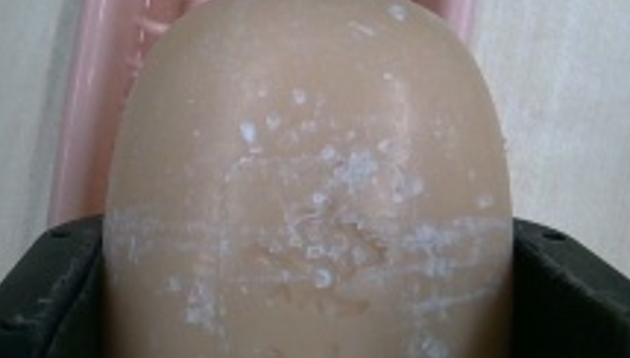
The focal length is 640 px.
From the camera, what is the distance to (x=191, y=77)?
78 millimetres

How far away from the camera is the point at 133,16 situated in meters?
0.15

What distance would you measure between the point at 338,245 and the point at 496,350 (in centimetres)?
2.8

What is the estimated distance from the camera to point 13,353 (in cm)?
6.2

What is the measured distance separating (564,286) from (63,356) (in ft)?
0.20

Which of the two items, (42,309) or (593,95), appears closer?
(42,309)

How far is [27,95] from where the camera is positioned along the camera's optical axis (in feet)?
0.54

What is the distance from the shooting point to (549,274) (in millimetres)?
85

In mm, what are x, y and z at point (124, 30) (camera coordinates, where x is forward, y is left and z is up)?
(147, 45, 35)

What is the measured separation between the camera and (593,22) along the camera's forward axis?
17.9cm

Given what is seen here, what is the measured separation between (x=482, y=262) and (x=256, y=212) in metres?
0.03

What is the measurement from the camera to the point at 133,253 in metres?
0.08

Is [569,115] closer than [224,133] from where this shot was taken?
No

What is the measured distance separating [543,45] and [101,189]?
0.395 feet

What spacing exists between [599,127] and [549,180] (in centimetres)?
1.9

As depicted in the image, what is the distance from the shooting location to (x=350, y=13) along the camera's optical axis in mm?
83

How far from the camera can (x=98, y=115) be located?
0.14 metres

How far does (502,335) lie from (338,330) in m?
0.03

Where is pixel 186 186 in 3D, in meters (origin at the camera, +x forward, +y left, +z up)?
(0.075, 0.015, -0.001)

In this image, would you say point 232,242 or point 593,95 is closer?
point 232,242

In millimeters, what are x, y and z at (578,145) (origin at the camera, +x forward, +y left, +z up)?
(179, -69, 9)
